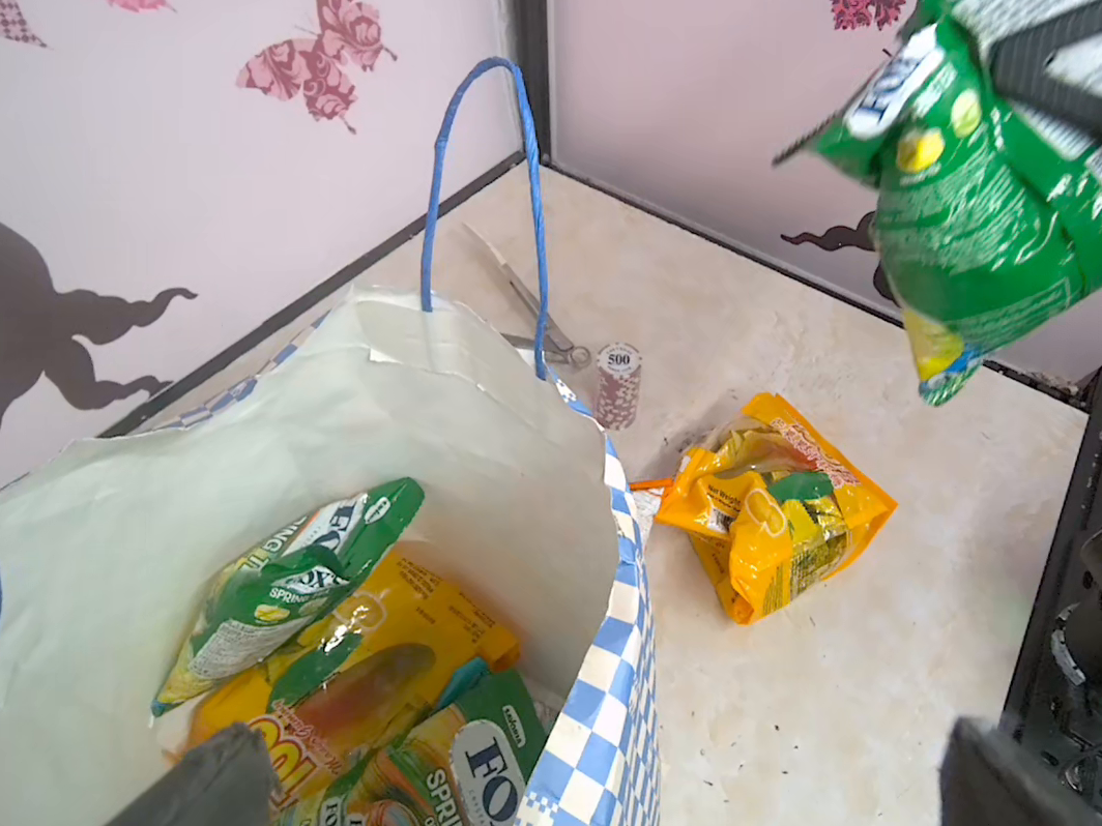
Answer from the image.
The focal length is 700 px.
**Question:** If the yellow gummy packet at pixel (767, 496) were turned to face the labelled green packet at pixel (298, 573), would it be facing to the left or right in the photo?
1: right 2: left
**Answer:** 2

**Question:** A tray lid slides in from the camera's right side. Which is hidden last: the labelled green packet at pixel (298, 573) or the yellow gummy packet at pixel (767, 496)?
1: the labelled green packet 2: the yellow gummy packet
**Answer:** 1

